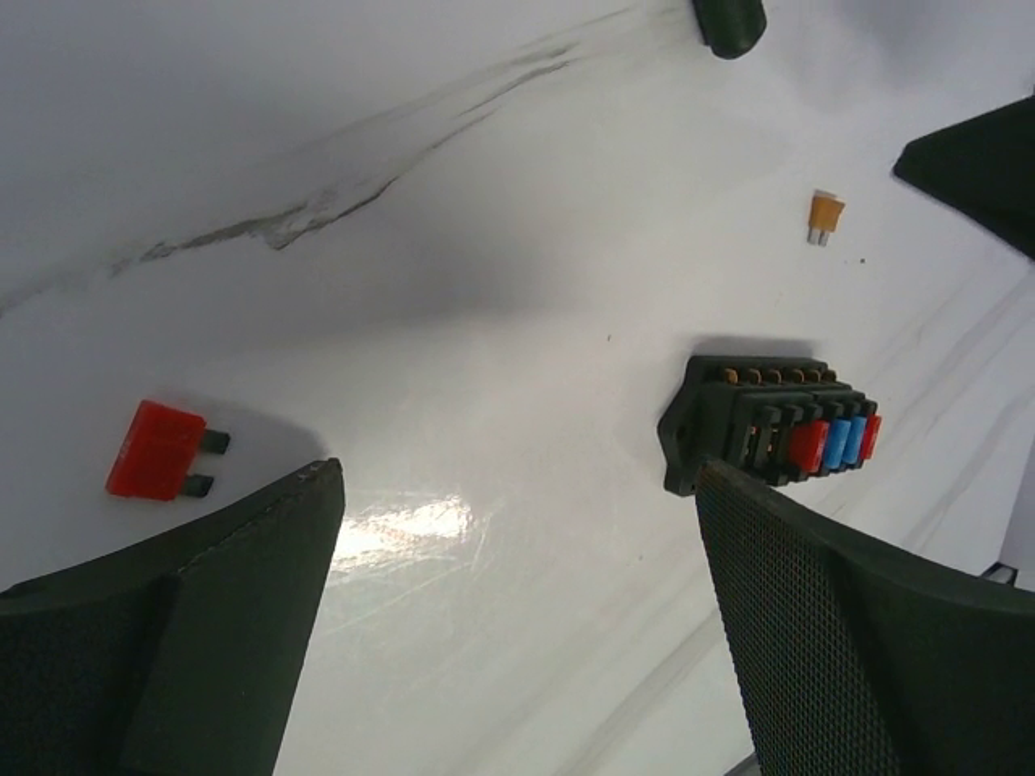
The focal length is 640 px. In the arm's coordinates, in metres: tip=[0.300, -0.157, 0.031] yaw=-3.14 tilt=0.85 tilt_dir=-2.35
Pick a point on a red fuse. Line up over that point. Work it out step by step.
Red fuse: pixel (164, 440)
Going straight down, the gripper lands at: (431, 433)
Gap right in the picture ≈ -0.063 m
Gap up in the picture ≈ 0.015 m
Picture right, in the arm's axes = (cos(yaw), sin(yaw)) = (cos(-3.14), sin(-3.14)) = (-1.000, -0.002)
Picture up, in the arm's axes = (-sin(yaw), cos(yaw)) = (0.002, -1.000)
Move = gap right × picture right + gap up × picture up = -0.063 × (-1.000, -0.002) + 0.015 × (0.002, -1.000) = (0.063, -0.015) m
New position = tip + move = (0.300, -0.157) + (0.063, -0.015) = (0.363, -0.172) m
Distance to move = √(0.063² + (-0.015)²) = 0.065 m
Lined up before moving (within 0.02 m)? 0.065 ≥ 0.02, so no
